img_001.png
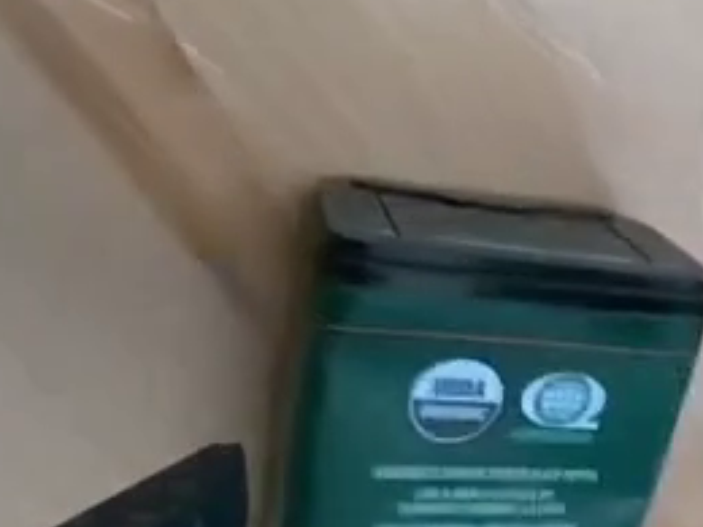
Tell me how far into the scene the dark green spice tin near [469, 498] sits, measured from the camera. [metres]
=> Approximately 0.13 m.
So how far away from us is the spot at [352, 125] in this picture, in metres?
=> Approximately 0.13 m.
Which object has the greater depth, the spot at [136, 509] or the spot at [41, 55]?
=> The spot at [41, 55].
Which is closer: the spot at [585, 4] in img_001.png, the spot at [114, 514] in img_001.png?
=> The spot at [114, 514] in img_001.png.
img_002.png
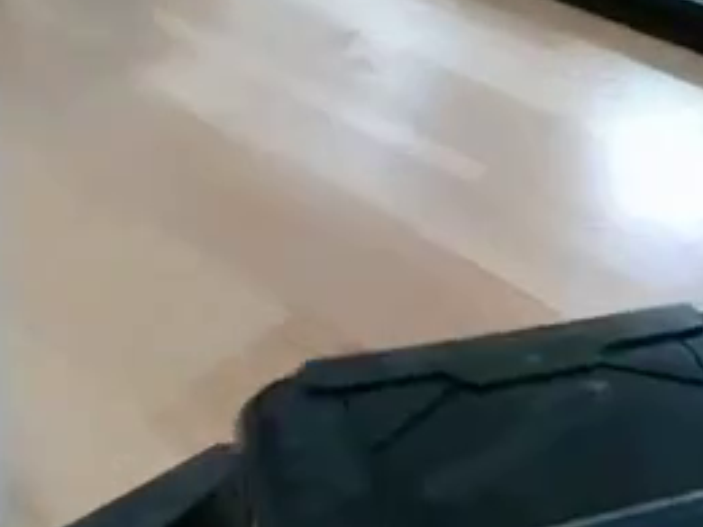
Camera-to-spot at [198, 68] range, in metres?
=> Approximately 0.33 m.
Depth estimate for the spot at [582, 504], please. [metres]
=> Approximately 0.07 m.
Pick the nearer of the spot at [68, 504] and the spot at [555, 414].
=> The spot at [555, 414].
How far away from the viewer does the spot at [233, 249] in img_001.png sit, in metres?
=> Approximately 0.14 m.
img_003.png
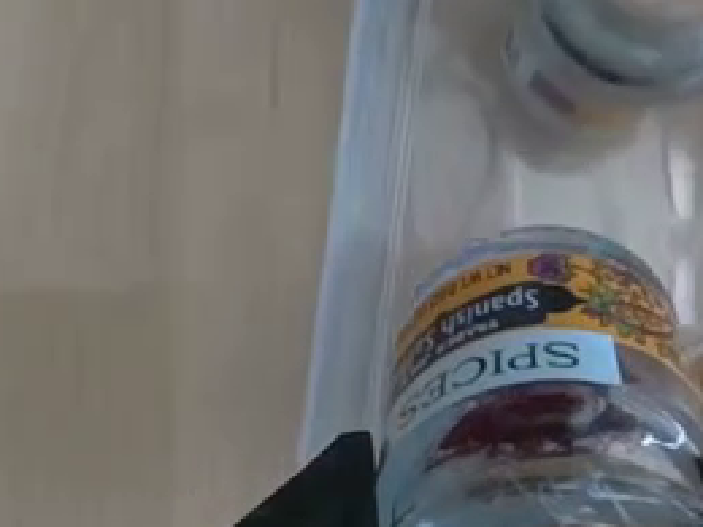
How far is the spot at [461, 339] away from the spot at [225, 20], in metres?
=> Approximately 0.11 m.
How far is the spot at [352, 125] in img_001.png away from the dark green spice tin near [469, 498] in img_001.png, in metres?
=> Approximately 0.06 m.
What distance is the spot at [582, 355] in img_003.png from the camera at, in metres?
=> Approximately 0.09 m.
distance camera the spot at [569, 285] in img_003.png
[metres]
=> Approximately 0.10 m.
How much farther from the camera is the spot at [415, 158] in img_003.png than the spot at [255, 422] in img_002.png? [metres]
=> 0.10 m.
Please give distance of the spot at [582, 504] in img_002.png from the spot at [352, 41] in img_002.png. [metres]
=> Approximately 0.30 m.
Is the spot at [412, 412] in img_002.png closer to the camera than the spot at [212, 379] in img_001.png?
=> Yes.
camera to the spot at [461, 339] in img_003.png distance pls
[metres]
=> Approximately 0.10 m.
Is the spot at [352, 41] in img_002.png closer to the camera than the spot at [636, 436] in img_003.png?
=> No.
